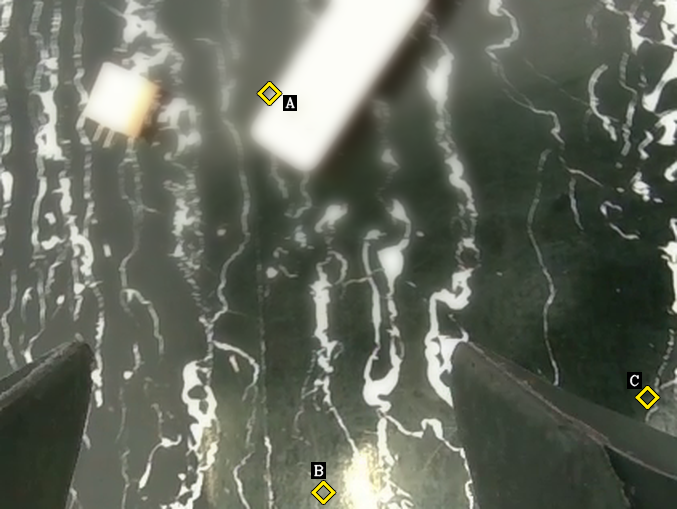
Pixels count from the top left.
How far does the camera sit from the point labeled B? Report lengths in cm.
Approx. 37.5 centimeters
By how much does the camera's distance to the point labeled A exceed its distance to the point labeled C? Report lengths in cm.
Approx. 10.6 centimeters
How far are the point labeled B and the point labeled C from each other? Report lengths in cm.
Approx. 18.4 centimeters
